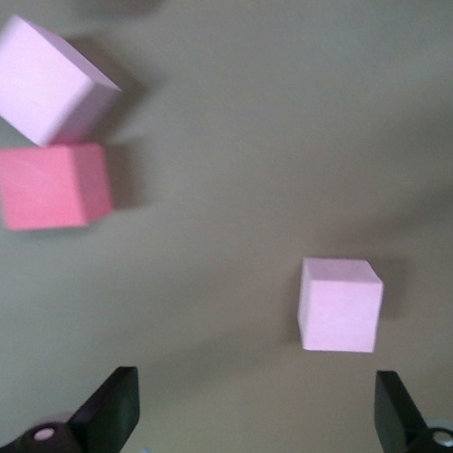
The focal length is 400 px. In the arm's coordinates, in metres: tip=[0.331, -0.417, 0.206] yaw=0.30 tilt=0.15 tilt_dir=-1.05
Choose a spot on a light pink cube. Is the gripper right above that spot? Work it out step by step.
Light pink cube: at (43, 86)
Where the gripper would land: (264, 252)
Error right in the image ≈ -0.149 m
Error up in the image ≈ 0.140 m
Image right, in the arm's axes = (cos(yaw), sin(yaw)) = (cos(0.30), sin(0.30)) = (0.955, 0.296)
Image up, in the arm's axes = (-sin(yaw), cos(yaw)) = (-0.296, 0.955)
Move = error right * image right + error up * image up = -0.149 * (0.955, 0.296) + 0.140 * (-0.296, 0.955) = (-0.184, 0.090) m
New position = tip + move = (0.331, -0.417) + (-0.184, 0.090) = (0.147, -0.327) m
Length of the move = sqrt((-0.184)^2 + 0.090^2) = 0.205 m
Lined up (within 0.02 m)? 0.205 >= 0.02, so no
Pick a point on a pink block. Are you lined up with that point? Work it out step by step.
Pink block: at (340, 289)
Where the gripper would land: (264, 252)
Error right in the image ≈ 0.062 m
Error up in the image ≈ -0.017 m
Image right, in the arm's axes = (cos(yaw), sin(yaw)) = (cos(0.30), sin(0.30)) = (0.955, 0.296)
Image up, in the arm's axes = (-sin(yaw), cos(yaw)) = (-0.296, 0.955)
Move = error right * image right + error up * image up = 0.062 * (0.955, 0.296) + (-0.017) * (-0.296, 0.955) = (0.064, 0.002) m
New position = tip + move = (0.331, -0.417) + (0.064, 0.002) = (0.395, -0.415) m
Length of the move = sqrt(0.064^2 + 0.002^2) = 0.064 m
Lined up (within 0.02 m)? 0.064 >= 0.02, so no
